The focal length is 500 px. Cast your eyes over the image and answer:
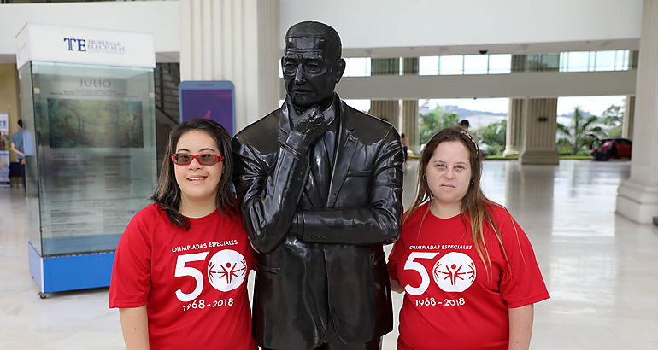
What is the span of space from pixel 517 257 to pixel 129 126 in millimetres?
4261

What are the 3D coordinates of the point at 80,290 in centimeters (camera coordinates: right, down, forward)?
(-238, 111, 478)

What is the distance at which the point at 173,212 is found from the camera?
1812 millimetres

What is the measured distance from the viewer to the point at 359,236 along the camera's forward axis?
1600 millimetres

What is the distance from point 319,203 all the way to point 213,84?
191 inches

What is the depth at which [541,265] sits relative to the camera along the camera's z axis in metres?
5.56

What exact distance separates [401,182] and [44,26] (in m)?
4.06

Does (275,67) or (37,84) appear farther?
(275,67)

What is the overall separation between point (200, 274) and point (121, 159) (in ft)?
11.9

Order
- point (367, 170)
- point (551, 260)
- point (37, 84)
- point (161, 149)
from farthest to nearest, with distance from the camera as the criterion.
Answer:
point (161, 149), point (551, 260), point (37, 84), point (367, 170)

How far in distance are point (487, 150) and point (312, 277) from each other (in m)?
34.0

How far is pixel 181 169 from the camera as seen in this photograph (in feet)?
5.84

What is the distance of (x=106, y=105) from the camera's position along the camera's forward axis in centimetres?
491

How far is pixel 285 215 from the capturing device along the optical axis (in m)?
1.52

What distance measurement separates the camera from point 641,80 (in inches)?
328

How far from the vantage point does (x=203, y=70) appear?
6367 mm

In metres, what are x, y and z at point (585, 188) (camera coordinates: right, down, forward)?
(6.71, 0.35, 13.03)

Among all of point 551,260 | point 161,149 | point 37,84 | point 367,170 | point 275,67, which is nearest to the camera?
point 367,170

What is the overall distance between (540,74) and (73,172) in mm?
16033

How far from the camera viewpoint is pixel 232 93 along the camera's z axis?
6.25 metres

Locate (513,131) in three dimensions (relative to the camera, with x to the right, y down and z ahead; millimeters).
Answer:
(10689, -2505, 28938)

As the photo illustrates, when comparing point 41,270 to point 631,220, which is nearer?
point 41,270
